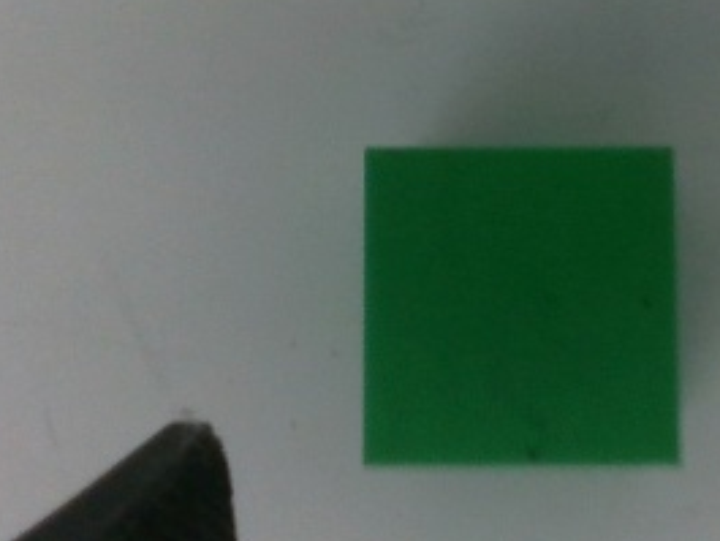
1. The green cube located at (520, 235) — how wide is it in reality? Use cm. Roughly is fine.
5 centimeters, roughly.
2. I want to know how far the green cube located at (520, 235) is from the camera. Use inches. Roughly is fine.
Roughly 7 inches from the viewpoint.
